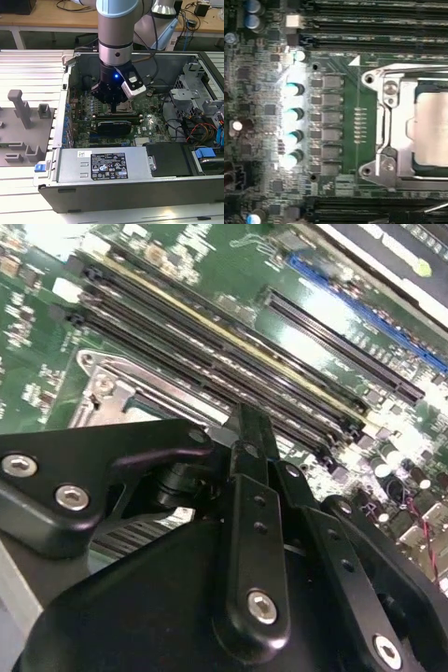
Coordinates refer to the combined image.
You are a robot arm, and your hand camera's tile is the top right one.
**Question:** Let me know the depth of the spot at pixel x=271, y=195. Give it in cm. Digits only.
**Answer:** 20.4

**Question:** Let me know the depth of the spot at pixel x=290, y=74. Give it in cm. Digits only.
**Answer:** 19.7

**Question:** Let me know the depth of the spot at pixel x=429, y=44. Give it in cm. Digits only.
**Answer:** 18.3

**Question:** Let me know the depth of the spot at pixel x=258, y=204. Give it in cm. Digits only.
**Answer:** 20.6

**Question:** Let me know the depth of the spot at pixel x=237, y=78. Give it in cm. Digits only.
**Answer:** 20.1

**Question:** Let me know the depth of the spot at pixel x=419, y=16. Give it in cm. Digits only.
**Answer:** 18.3

